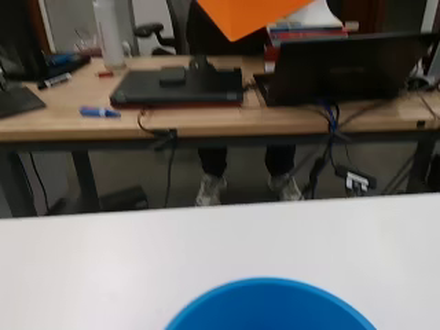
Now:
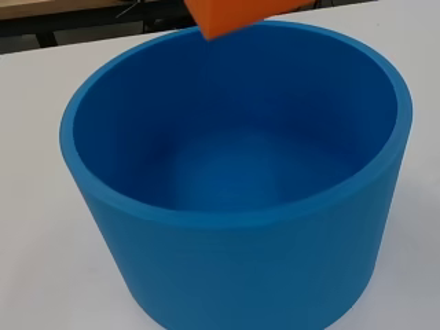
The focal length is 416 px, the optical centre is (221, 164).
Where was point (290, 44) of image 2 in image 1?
[321, 308]
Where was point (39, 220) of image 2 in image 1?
out of view
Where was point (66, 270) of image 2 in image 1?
out of view
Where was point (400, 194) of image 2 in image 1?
out of view
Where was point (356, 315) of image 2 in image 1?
out of view
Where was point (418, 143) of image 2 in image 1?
out of view
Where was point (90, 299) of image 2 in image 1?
out of view
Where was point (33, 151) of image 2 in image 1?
out of view
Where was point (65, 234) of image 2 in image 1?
out of view
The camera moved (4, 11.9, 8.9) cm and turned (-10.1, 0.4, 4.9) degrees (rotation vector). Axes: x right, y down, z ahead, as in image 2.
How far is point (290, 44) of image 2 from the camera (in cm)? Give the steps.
Match in image 1: (321, 308)
Lens distortion: small
Corrected for the turn = (321, 308) rotated by (10.1, -0.4, -4.9) degrees = (322, 221)
Shift in y = 221 - 44 = 177 px
Pixels from centre = 221 - 164 = 57 px
Depth = (focal length × move down - pixels from centre × move ahead) / shift = (416 × 11.9 - 57 × 8.9) / 177 = (4950.4 - 507.3) / 177 = 4443.1 / 177 = 25.1 cm
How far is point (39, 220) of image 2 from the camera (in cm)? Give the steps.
Match in image 1: out of view, so can't triangulate
Depth by eye ≈ 30.3 cm
